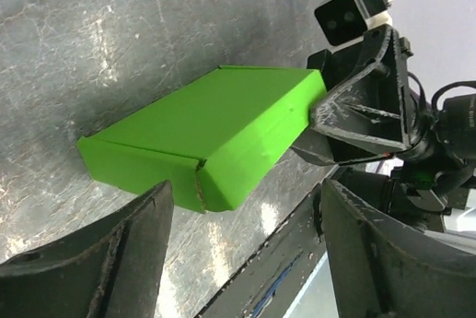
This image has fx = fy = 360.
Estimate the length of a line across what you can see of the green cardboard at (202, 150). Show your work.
True span ≈ 13.2 cm
Edges: (125, 190), (324, 89)
Span in the image = √((324 − 125)² + (190 − 89)²) = 223 px
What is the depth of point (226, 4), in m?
0.276
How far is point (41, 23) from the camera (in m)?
0.165
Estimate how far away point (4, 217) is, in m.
0.161
